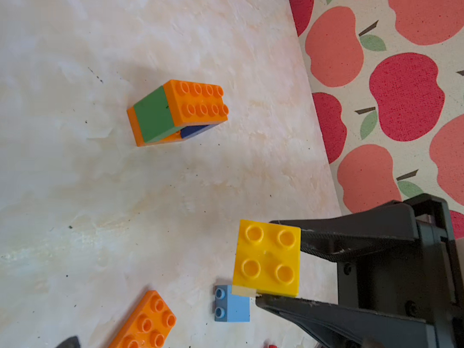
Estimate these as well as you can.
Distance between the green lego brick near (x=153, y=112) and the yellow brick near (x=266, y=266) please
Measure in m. 0.154 meters.
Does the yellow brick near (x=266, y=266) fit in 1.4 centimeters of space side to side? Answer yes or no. No.
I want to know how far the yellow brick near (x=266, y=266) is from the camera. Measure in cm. 13.2 centimeters.
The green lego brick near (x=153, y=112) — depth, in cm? 23.1 centimeters.
